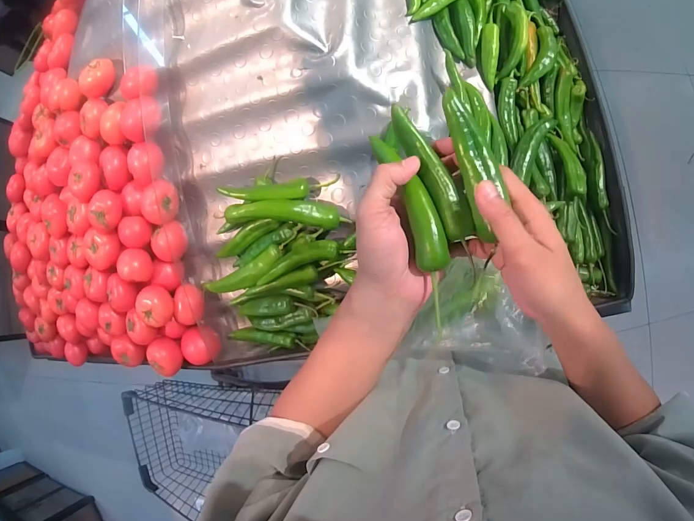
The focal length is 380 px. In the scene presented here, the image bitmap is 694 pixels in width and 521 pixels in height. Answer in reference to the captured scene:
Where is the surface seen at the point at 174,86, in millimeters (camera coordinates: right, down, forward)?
(-300, -273, 530)

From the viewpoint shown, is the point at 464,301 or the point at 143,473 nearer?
the point at 464,301

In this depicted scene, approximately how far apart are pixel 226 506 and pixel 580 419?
331mm

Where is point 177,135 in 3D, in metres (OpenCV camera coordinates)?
(-0.292, -0.198, 0.560)

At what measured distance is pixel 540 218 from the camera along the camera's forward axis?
256 mm

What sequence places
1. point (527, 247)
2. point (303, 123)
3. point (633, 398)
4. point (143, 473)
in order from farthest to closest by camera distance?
1. point (143, 473)
2. point (303, 123)
3. point (633, 398)
4. point (527, 247)

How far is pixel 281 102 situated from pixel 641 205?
157.7 cm

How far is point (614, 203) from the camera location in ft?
1.665

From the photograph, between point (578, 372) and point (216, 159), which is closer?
point (578, 372)

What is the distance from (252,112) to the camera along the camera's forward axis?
0.526 m

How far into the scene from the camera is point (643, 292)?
4.157 ft

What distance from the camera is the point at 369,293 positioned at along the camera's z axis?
0.299 meters

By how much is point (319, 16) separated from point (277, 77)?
11.1 centimetres

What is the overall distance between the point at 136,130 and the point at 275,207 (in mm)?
258

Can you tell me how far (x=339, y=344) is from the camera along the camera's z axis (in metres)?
0.324

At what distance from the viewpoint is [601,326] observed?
257 mm

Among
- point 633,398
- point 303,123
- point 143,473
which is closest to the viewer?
point 633,398

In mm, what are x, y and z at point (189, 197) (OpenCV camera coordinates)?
(-279, -105, 614)

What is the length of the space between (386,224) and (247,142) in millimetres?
364

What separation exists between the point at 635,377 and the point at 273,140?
1.821 feet

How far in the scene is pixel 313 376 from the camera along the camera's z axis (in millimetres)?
341

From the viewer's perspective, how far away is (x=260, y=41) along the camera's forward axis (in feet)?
1.568
